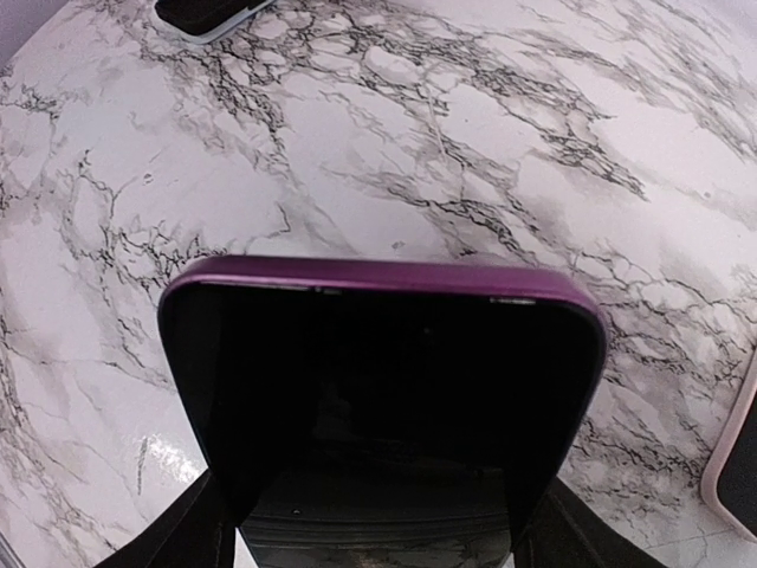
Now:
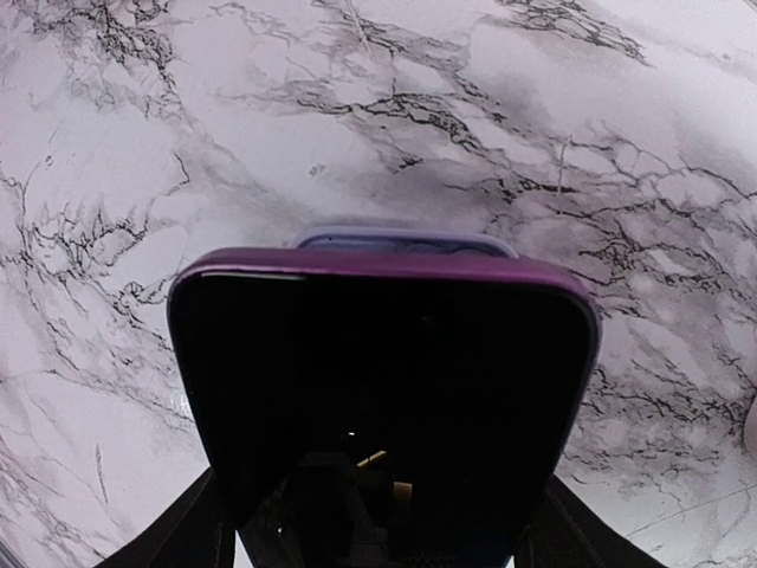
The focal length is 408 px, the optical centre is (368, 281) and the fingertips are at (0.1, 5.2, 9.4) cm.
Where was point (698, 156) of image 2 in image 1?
[675, 271]
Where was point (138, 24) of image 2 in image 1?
[252, 85]
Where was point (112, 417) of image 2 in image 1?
[171, 415]
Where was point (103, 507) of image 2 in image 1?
[133, 498]
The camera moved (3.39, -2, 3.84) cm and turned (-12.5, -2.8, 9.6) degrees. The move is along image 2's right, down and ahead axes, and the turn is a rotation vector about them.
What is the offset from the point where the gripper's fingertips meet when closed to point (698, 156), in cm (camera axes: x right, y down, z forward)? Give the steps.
In image 1: (675, 271)
Lens distortion: too large to triangulate
Depth by eye ≈ 12.0 cm
Right of the camera ≈ 13.1 cm
Down from the camera ≈ -4.9 cm
Offset = (right, down, depth) − fingertips = (13.1, -4.9, 12.0) − (0.1, 5.2, 9.4) = (13.0, -10.1, 2.6) cm
Between the fingers? no
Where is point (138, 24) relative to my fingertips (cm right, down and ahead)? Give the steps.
In image 1: (252, 85)
Lens distortion: too large to triangulate
Depth by eye ≈ 15.4 cm
Right of the camera ≈ -11.5 cm
Down from the camera ≈ -12.9 cm
Offset = (right, down, depth) − fingertips = (-11.5, -12.9, 15.4) − (0.1, 5.2, 9.4) = (-11.6, -18.1, 6.0) cm
Between the fingers? no
